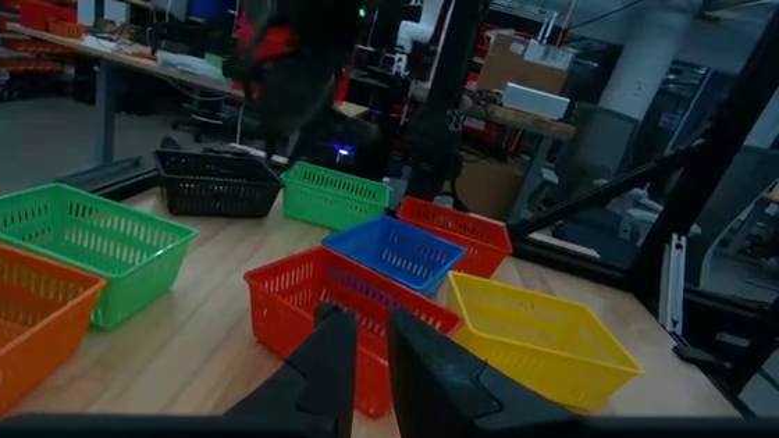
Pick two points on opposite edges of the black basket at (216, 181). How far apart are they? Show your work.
True size ≈ 15.6 cm
Edges: (160, 181), (279, 187)
Size in the image = √((279 - 160)² + (187 - 181)²) = 119 px
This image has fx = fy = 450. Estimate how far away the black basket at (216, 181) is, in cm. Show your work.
Distance = focal length × true size / size in the image = 450 × 15.6 / 119 = 59.0 cm
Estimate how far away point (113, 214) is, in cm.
44.4
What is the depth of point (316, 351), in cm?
8.0
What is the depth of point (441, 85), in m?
0.655
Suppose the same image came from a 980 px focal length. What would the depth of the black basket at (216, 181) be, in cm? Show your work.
Distance = focal length × true size / size in the image = 980 × 15.6 / 119 = 128.5 cm
